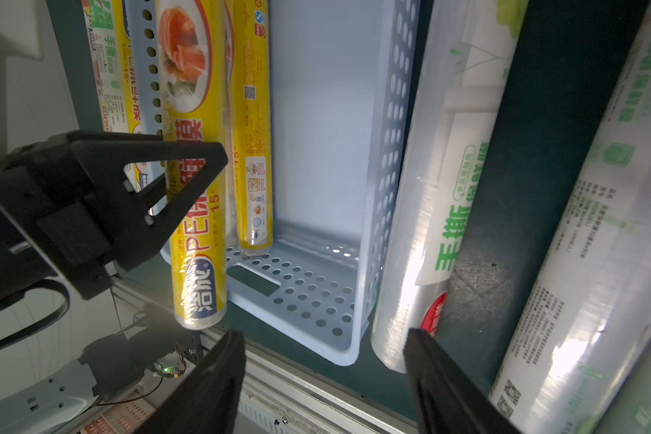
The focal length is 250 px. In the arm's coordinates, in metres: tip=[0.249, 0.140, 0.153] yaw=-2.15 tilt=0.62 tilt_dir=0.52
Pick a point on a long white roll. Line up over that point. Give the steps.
Long white roll: at (478, 12)
Going straight down, the gripper lands at: (401, 256)
Error right in the picture: about 0.032 m
Error up in the picture: about 0.136 m
Picture right, in the arm's axes = (cos(yaw), sin(yaw)) = (cos(-2.15), sin(-2.15)) = (-0.547, -0.837)
Picture up, in the arm's axes = (-sin(yaw), cos(yaw)) = (0.837, -0.547)
Move = error right * picture right + error up * picture up = 0.032 * (-0.547, -0.837) + 0.136 * (0.837, -0.547) = (0.096, -0.101) m
New position = tip + move = (0.249, 0.140) + (0.096, -0.101) = (0.345, 0.039) m
Distance to move = sqrt(0.096^2 + (-0.101)^2) = 0.139 m
Lined up before the move (within 0.02 m)? 0.139 >= 0.02, so no
